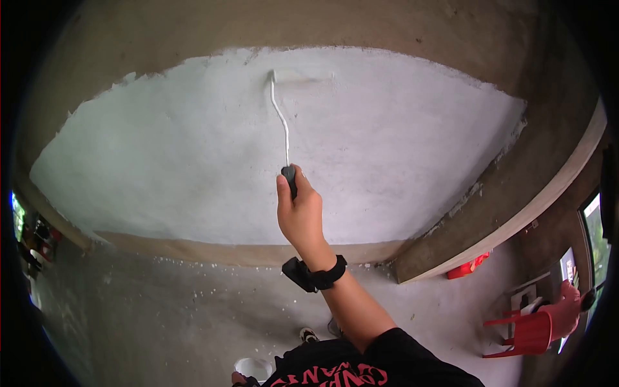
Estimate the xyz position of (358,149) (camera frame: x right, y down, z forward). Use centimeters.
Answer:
(11.1, -11.7, 48.2)

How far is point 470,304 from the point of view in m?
1.24

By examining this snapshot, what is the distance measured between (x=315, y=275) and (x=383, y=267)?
1.36 meters

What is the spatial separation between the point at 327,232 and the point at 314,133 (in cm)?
54.9

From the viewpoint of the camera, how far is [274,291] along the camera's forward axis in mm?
1397

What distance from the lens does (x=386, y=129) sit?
1.387 ft

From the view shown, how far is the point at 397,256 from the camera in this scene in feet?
4.52

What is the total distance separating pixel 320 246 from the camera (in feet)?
0.98

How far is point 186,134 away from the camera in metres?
0.40

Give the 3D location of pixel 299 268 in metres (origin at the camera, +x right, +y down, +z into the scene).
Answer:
(-0.025, 0.119, 0.309)

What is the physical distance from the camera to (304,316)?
49.30 inches

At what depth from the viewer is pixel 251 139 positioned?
17.49 inches

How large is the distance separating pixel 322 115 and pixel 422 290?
5.160 feet

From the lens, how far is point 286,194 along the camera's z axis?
30.8 centimetres

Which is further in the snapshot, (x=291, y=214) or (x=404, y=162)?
(x=404, y=162)

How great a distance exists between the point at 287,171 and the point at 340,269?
0.18m

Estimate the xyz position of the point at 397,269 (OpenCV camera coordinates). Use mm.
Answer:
(647, 573, 1373)

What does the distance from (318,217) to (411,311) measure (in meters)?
1.51

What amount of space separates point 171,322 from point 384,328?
1.89 m
